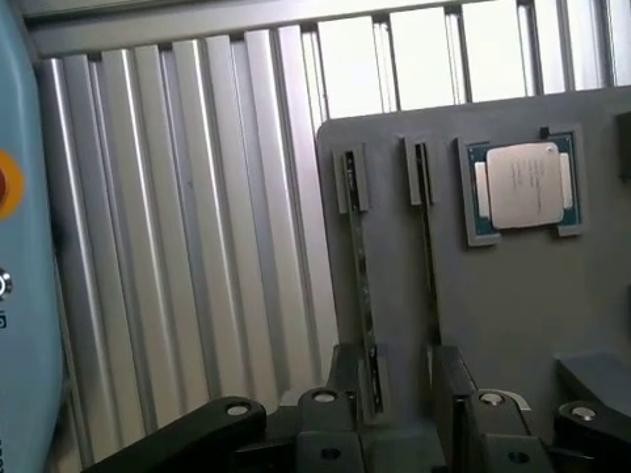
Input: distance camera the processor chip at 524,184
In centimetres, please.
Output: About 25.7 centimetres from the camera.
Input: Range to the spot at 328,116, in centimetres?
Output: Close to 28.5 centimetres.
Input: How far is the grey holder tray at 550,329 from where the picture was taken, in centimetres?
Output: It's about 27.6 centimetres away.
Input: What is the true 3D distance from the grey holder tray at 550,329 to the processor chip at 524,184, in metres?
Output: About 0.083 metres apart.
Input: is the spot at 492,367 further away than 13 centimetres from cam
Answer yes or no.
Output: Yes.
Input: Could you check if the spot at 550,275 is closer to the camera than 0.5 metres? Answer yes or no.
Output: Yes.
